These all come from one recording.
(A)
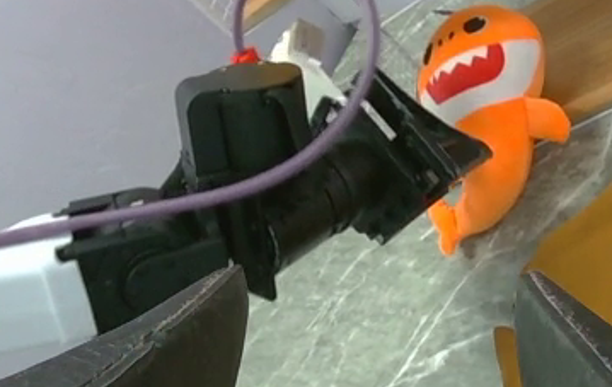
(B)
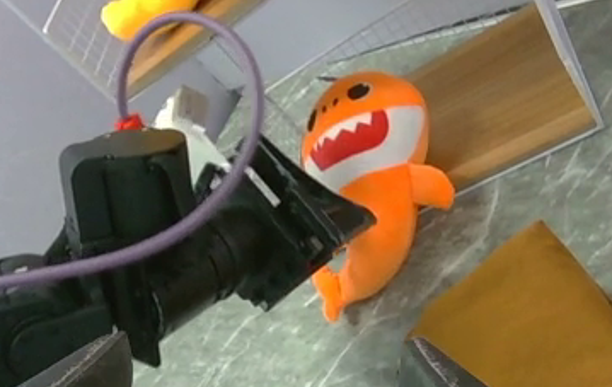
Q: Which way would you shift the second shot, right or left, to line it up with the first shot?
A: right
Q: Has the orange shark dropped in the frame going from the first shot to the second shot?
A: yes
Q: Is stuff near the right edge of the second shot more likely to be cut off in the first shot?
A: yes
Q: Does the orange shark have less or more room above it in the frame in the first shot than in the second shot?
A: less
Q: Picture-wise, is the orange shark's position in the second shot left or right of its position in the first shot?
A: left
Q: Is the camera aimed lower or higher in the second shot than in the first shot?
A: higher
